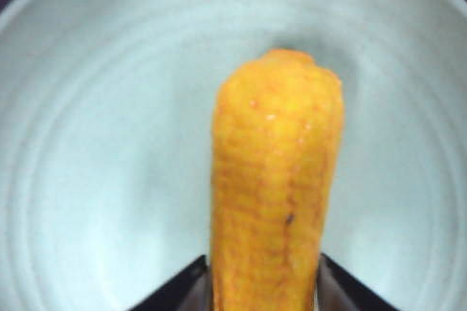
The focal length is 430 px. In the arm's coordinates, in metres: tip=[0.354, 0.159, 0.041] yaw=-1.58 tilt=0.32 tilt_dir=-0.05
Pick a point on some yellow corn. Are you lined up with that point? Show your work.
Yellow corn: pixel (278, 114)
Going straight down, the gripper lands at: (263, 265)
Gap right in the picture ≈ 0.004 m
Gap up in the picture ≈ 0.045 m
Picture right, in the arm's axes = (cos(yaw), sin(yaw)) = (cos(-1.58), sin(-1.58)) = (-0.009, -1.000)
Picture up, in the arm's axes = (-sin(yaw), cos(yaw)) = (1.000, -0.009)
Move = gap right × picture right + gap up × picture up = 0.004 × (-0.009, -1.000) + 0.045 × (1.000, -0.009) = (0.045, -0.004) m
Target = tip + move = (0.354, 0.159) + (0.045, -0.004) = (0.399, 0.155) m
Length of the move = √(0.045² + (-0.004)²) = 0.045 m
Lined up (within 0.02 m)? 0.045 ≥ 0.02, so no
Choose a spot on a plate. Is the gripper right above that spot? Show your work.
Plate: pixel (85, 92)
Going straight down, the gripper lands at: (263, 265)
Gap right in the picture ≈ -0.060 m
Gap up in the picture ≈ 0.054 m
Picture right, in the arm's axes = (cos(yaw), sin(yaw)) = (cos(-1.58), sin(-1.58)) = (-0.009, -1.000)
Picture up, in the arm's axes = (-sin(yaw), cos(yaw)) = (1.000, -0.009)
Move = gap right × picture right + gap up × picture up = -0.060 × (-0.009, -1.000) + 0.054 × (1.000, -0.009) = (0.055, 0.060) m
Target = tip + move = (0.354, 0.159) + (0.055, 0.060) = (0.409, 0.219) m
Length of the move = √(0.055² + 0.060²) = 0.081 m
Lined up (within 0.02 m)? 0.081 ≥ 0.02, so no
